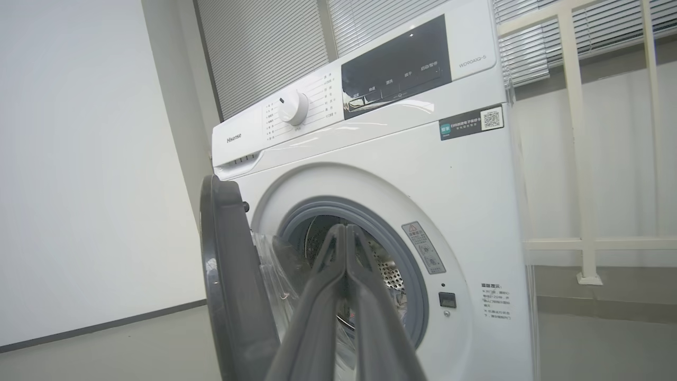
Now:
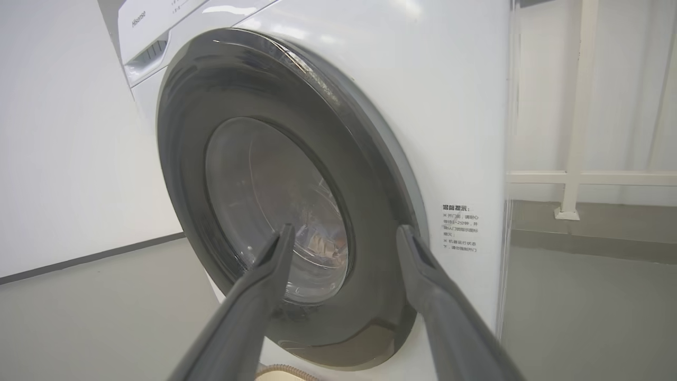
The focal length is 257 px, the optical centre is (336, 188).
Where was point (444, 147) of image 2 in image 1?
[479, 244]
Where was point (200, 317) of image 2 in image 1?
out of view
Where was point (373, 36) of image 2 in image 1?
[424, 172]
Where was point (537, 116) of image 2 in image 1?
[545, 189]
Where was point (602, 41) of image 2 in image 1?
[592, 126]
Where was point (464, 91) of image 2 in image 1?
[489, 209]
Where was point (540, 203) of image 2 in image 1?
[562, 269]
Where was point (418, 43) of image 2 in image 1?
[456, 179]
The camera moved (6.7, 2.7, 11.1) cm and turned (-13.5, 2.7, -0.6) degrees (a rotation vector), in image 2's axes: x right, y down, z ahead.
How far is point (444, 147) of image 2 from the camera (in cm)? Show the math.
Same point in image 1: (479, 244)
Lens distortion: small
Corrected for the turn = (479, 244) rotated by (13.5, -2.7, 0.6) degrees = (460, 183)
Disparity in y = 183 - 147 = 36 px
Pixels from centre = 183 - 188 = -5 px
Depth = (focal length * move down - pixels from centre * move ahead) / disparity = (257 * 2.7 - (-5) * 11.1) / 36 = (693.9 - (-55.5)) / 36 = 749.4 / 36 = 20.8 cm
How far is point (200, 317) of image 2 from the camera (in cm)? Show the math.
Same point in image 1: out of view, so can't triangulate
Depth ≈ 83.3 cm
